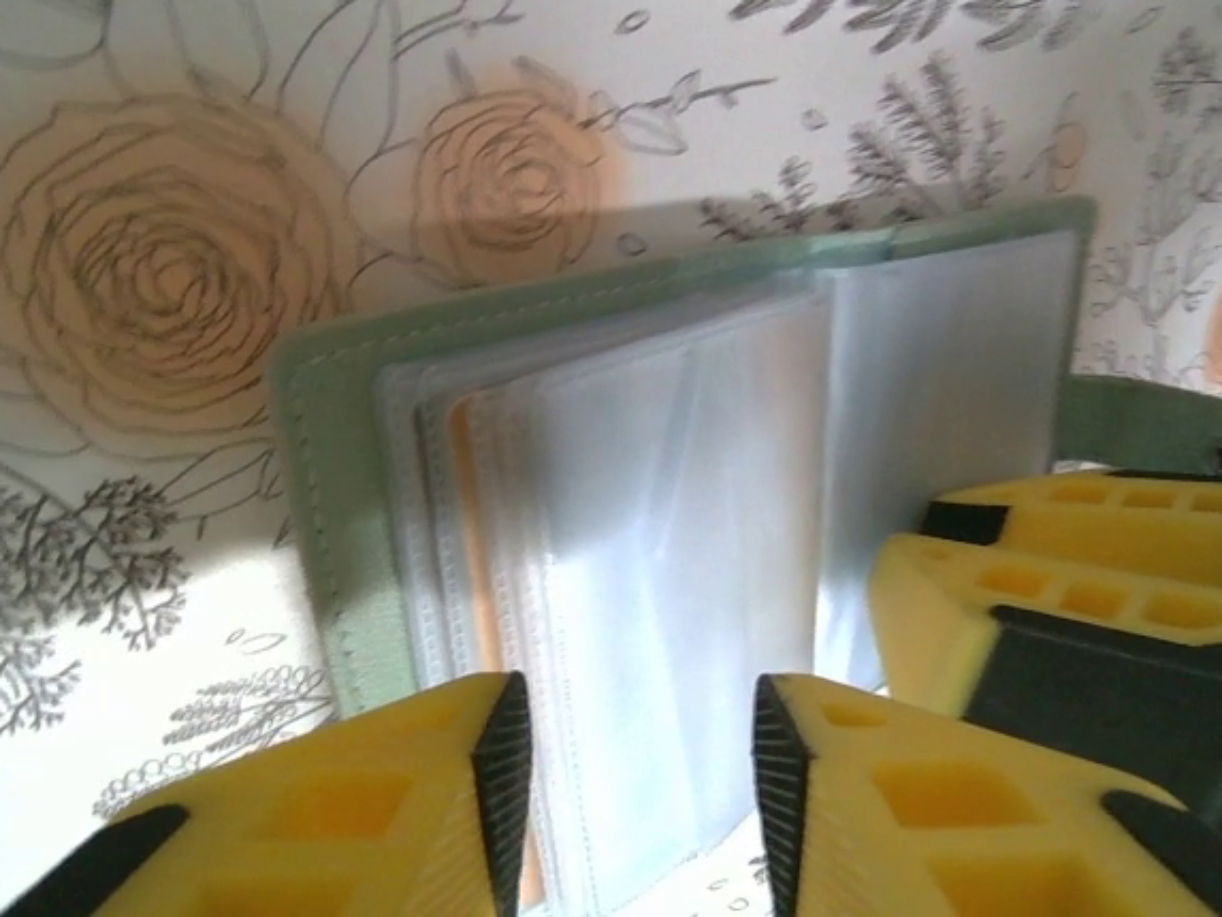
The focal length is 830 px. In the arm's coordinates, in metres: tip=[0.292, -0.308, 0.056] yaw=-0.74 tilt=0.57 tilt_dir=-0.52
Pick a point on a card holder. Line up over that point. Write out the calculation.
Card holder: pixel (340, 534)
Spot straight below the gripper: (521, 582)
Gap right in the picture: about -0.023 m
Gap up in the picture: about 0.012 m
Picture right, in the arm's axes = (cos(yaw), sin(yaw)) = (cos(-0.74), sin(-0.74)) = (0.738, -0.674)
Picture up, in the arm's axes = (-sin(yaw), cos(yaw)) = (0.674, 0.738)
Move = gap right * picture right + gap up * picture up = -0.023 * (0.738, -0.674) + 0.012 * (0.674, 0.738) = (-0.009, 0.024) m
Goal = tip + move = (0.292, -0.308) + (-0.009, 0.024) = (0.283, -0.284) m
Length of the move = sqrt((-0.009)^2 + 0.024^2) = 0.026 m
Lined up before moving (within 0.02 m)? 0.026 >= 0.02, so no
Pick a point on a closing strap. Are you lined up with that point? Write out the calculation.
Closing strap: pixel (1186, 438)
Spot straight below the gripper: (521, 582)
Gap right in the picture: about 0.140 m
Gap up in the picture: about -0.002 m
Picture right, in the arm's axes = (cos(yaw), sin(yaw)) = (cos(-0.74), sin(-0.74)) = (0.738, -0.674)
Picture up, in the arm's axes = (-sin(yaw), cos(yaw)) = (0.674, 0.738)
Move = gap right * picture right + gap up * picture up = 0.140 * (0.738, -0.674) + (-0.002) * (0.674, 0.738) = (0.102, -0.096) m
Goal = tip + move = (0.292, -0.308) + (0.102, -0.096) = (0.394, -0.404) m
Length of the move = sqrt(0.102^2 + (-0.096)^2) = 0.140 m
Lined up (within 0.02 m)? 0.140 >= 0.02, so no
